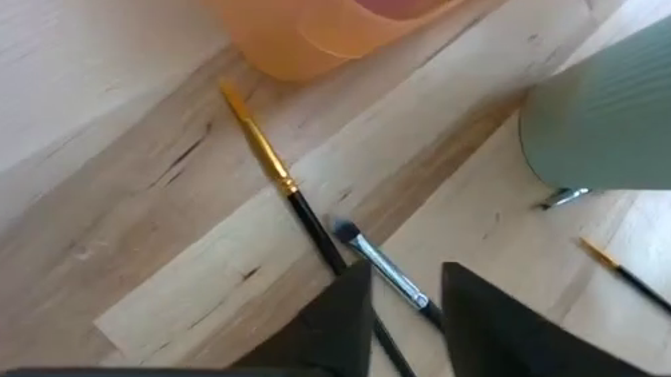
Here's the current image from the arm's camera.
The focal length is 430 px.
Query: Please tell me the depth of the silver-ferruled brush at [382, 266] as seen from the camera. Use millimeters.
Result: roughly 164 millimeters
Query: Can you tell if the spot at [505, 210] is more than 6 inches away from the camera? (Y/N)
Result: Y
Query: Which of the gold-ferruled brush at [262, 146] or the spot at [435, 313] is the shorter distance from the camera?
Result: the gold-ferruled brush at [262, 146]
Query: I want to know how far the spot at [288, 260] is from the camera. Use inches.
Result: roughly 6.0 inches
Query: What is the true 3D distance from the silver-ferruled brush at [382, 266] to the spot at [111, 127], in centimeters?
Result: roughly 10.2 centimeters
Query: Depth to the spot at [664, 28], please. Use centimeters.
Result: roughly 14.3 centimeters
